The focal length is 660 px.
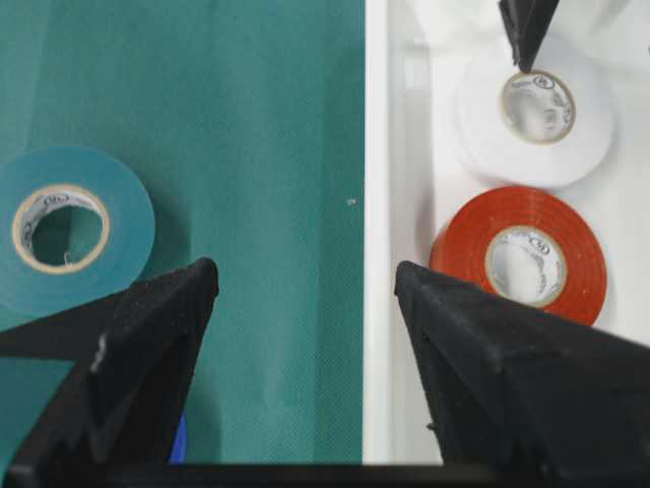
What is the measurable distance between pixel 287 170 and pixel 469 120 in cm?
8.8

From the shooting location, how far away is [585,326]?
103mm

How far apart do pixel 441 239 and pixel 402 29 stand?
10.6cm

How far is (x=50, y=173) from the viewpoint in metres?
0.27

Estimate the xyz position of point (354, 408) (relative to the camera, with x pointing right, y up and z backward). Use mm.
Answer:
(14, -65, -276)

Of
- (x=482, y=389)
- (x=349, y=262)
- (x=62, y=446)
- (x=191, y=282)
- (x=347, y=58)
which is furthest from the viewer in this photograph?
(x=347, y=58)

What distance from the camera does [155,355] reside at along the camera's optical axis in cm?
11.2

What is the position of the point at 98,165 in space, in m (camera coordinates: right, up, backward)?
(-0.091, 0.036, -0.270)

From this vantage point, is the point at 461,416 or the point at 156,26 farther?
the point at 156,26

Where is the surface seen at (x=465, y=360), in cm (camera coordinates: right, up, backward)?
(2.4, -1.8, -10.9)

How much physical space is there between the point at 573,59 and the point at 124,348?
29.4 centimetres

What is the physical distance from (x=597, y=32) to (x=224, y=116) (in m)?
0.19

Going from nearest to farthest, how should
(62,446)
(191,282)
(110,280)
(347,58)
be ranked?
(62,446) → (191,282) → (110,280) → (347,58)

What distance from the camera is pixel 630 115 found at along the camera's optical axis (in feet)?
1.09

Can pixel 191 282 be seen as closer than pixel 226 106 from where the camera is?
Yes

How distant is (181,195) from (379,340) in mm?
112

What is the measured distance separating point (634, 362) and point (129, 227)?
0.708 ft

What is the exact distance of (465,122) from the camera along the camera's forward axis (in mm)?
308

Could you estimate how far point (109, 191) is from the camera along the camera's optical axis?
26.8cm

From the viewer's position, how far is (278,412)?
0.27 meters

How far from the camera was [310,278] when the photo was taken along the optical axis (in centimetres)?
28.9

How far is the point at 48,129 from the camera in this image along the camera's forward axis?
291 millimetres

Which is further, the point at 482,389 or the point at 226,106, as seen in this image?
the point at 226,106
